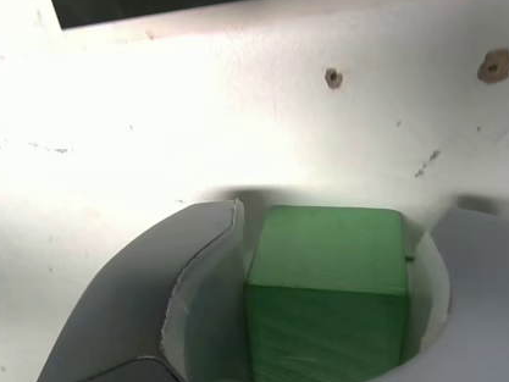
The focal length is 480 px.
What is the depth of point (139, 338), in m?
0.079
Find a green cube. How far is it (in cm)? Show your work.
Location: (325, 286)
Edge pixels: (245, 298), (407, 298)
Apparent span = 407 − 245 = 162 px
Actual span ≈ 3.9 cm
Distance from the camera = focal length × actual span / apparent span = 480 × 3.9 / 162 = 11.6 cm
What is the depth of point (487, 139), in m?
0.124
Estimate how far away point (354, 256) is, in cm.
12.3
